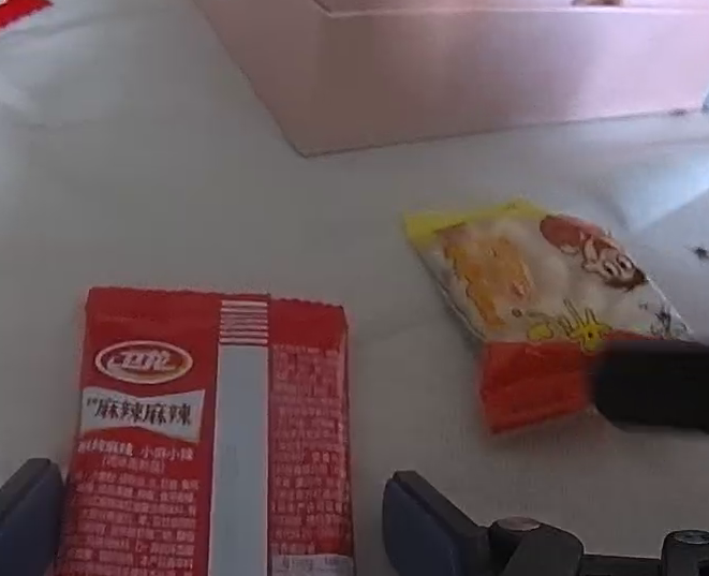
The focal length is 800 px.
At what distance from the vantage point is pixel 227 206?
0.748 feet

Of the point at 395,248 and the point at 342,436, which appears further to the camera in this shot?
the point at 395,248

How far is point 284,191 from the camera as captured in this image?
0.777 feet

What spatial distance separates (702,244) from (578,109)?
0.231ft

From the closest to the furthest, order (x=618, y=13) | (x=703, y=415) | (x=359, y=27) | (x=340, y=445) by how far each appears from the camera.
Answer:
(x=703, y=415) < (x=340, y=445) < (x=359, y=27) < (x=618, y=13)

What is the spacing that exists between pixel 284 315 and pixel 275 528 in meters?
0.056

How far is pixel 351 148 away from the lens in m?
0.256

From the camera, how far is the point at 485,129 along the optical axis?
0.915 ft

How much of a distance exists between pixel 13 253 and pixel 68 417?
5.5 cm

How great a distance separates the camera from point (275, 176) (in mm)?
241

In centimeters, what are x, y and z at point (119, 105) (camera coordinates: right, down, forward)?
(-7.6, -6.1, 25.3)

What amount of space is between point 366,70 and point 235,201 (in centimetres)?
5.6

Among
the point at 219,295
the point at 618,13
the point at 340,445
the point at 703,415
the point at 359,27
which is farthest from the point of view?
the point at 618,13

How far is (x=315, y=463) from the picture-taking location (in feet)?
0.541

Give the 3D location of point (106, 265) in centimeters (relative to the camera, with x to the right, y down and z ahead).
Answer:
(-6.4, -0.6, 20.3)

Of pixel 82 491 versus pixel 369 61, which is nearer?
pixel 82 491

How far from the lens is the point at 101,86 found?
25.8cm

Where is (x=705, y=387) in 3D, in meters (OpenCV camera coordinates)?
(0.069, 0.019, 0.146)

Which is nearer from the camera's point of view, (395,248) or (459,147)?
(395,248)

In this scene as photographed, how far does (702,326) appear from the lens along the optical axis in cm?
23.4

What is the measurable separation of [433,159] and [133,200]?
100 millimetres

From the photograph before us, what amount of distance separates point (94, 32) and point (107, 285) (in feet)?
0.433

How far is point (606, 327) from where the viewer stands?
20.2 centimetres
